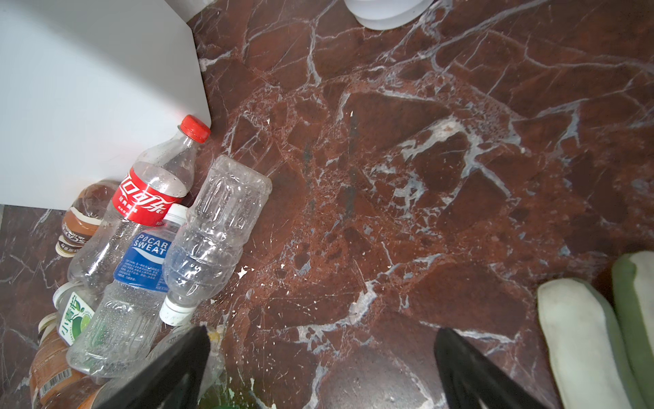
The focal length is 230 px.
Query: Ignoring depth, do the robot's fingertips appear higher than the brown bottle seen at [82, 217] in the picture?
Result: No.
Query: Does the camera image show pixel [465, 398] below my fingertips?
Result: Yes.
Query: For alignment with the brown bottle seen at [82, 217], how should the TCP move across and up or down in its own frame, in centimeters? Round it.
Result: Aligning the claw with the brown bottle seen at [82, 217] in the gripper frame takes 29 centimeters left and 6 centimeters down.
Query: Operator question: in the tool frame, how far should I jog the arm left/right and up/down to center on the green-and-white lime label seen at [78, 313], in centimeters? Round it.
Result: Aligning the claw with the green-and-white lime label seen at [78, 313] in gripper coordinates takes 30 centimeters left and 16 centimeters down.
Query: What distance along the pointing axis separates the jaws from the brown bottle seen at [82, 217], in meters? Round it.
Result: Close to 0.20 meters.
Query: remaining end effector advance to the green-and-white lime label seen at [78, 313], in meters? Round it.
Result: The green-and-white lime label seen at [78, 313] is 0.15 meters ahead.
